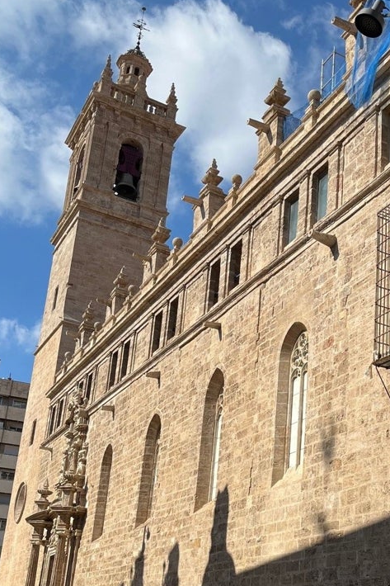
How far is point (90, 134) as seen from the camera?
4045cm

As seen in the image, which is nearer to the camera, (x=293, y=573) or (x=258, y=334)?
(x=293, y=573)

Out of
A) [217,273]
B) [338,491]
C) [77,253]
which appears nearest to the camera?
[338,491]

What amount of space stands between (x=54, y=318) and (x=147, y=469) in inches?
647

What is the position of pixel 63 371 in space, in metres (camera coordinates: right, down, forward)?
(-5.45, 3.25, 34.88)

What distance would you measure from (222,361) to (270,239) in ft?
9.92

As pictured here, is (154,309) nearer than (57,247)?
Yes

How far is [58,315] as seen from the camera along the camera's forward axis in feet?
122

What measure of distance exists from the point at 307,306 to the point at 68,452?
53.7 ft

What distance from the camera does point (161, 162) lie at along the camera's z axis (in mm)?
41872

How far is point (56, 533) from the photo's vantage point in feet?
92.5

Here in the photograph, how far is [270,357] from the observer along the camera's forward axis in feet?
54.6

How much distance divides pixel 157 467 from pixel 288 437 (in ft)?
23.7

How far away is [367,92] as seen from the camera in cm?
1503

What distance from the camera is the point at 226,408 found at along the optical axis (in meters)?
18.1

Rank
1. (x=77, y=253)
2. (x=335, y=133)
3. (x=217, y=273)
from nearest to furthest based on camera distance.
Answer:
(x=335, y=133), (x=217, y=273), (x=77, y=253)

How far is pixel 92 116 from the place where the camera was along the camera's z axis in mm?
40952

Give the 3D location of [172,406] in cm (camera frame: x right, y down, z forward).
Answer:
(-57, 288, 2154)

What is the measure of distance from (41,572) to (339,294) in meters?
20.3

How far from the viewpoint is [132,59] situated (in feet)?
147

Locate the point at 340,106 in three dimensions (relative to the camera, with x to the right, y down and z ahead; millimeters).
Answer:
(2732, -3500, 15836)

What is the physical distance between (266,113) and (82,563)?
1492cm
